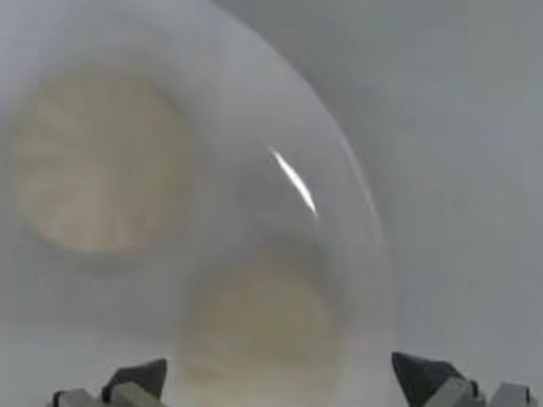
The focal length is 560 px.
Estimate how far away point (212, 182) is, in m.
0.269
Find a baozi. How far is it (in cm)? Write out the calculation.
Location: (100, 160)
Opposite edges: (9, 161), (192, 161)
Span in the image = 192 - 9 = 183 px
Physical span ~ 8.1 cm
Distance from the camera = focal length * physical span / span in the image = 560 * 8.1 / 183 = 24.8 cm
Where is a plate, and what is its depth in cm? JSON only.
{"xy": [338, 190], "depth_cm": 27.6}
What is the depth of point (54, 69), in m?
0.240
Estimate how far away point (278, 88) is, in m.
0.264
